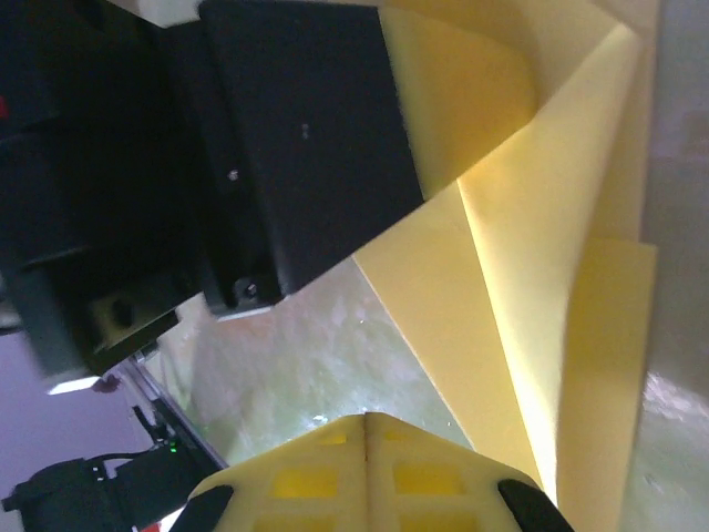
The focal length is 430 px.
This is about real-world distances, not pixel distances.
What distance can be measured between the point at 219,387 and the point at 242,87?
288mm

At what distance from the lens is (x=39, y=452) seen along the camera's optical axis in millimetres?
616

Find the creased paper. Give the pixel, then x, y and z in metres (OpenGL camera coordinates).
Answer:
(521, 288), at (0.044, -0.006, -0.116)

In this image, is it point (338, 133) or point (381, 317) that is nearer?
point (338, 133)

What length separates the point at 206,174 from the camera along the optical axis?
0.302 ft

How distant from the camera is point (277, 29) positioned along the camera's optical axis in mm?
77

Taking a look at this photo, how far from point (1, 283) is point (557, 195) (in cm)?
11.4

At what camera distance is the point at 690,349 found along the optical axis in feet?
0.292

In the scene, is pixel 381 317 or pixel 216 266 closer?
pixel 216 266

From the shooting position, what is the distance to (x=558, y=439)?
11.7 centimetres

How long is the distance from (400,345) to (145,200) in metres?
0.103

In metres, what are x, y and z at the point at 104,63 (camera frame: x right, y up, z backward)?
(-0.045, 0.036, -0.075)

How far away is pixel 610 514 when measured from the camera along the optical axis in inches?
4.36

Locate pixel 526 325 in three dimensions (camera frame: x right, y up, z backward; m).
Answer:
(0.046, -0.016, -0.117)

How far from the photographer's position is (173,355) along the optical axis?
0.407 m

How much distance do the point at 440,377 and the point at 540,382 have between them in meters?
0.037

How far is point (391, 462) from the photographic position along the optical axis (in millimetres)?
70
